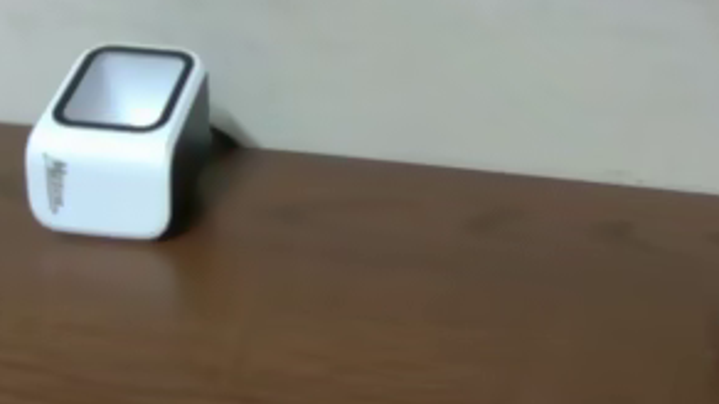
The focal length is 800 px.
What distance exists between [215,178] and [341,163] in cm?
9.5

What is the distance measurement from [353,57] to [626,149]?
0.695ft

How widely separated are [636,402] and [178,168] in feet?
0.966

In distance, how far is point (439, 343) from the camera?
0.414 metres

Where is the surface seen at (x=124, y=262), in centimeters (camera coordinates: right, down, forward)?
(-13.7, 3.6, 47.8)

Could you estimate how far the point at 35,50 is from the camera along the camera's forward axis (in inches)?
24.90

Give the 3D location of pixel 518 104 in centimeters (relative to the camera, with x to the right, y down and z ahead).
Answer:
(11.7, -7.0, 58.5)

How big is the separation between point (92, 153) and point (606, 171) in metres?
0.360

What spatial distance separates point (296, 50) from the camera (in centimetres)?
59.7

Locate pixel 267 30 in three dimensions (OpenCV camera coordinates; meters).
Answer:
(-0.065, -0.122, 0.595)

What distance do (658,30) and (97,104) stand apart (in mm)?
371

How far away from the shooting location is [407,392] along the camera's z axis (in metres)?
0.376

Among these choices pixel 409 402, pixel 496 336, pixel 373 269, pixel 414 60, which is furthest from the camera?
pixel 414 60

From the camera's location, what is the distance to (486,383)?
0.384 metres

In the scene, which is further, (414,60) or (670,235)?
(414,60)

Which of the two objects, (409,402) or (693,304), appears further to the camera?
(693,304)

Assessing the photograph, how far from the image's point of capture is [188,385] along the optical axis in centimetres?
37.9

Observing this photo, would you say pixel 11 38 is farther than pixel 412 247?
Yes

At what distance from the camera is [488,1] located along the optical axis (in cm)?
55.8

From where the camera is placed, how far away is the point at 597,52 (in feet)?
1.837

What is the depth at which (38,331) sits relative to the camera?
1.364 ft

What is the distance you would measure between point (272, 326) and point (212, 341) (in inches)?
1.27

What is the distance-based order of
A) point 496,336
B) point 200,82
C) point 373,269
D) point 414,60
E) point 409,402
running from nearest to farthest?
point 409,402 → point 496,336 → point 373,269 → point 200,82 → point 414,60
